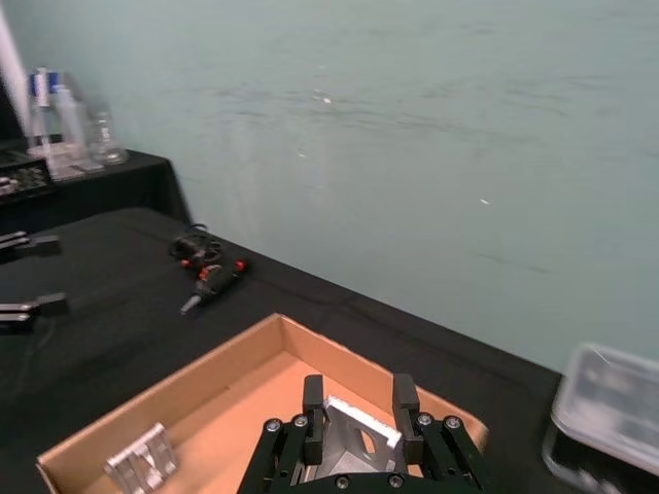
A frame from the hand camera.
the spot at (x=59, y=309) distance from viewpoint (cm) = 32.8
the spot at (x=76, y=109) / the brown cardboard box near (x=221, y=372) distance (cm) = 110.7
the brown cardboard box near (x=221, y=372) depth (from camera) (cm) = 34.4
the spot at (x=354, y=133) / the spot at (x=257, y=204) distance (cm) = 39.3
